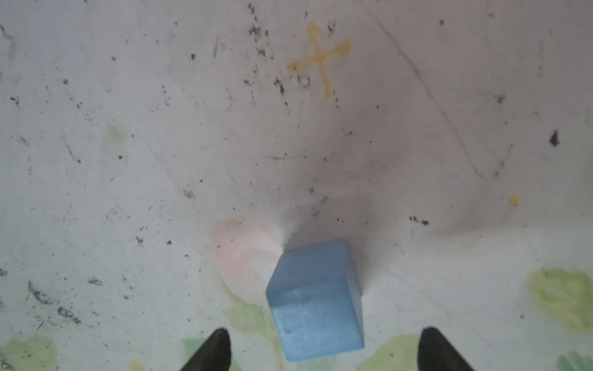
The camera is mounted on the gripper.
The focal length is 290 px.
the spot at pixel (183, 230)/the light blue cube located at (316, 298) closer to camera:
light blue cube located at (316, 298)
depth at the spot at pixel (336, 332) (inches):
4.3
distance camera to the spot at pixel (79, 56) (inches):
5.2
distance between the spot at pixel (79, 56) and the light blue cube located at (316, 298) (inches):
5.3
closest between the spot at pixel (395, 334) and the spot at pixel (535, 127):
spot at pixel (535, 127)
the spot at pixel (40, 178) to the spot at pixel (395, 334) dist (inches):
7.1
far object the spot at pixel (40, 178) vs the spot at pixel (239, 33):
spot at pixel (40, 178)
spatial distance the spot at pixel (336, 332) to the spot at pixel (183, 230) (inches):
3.2
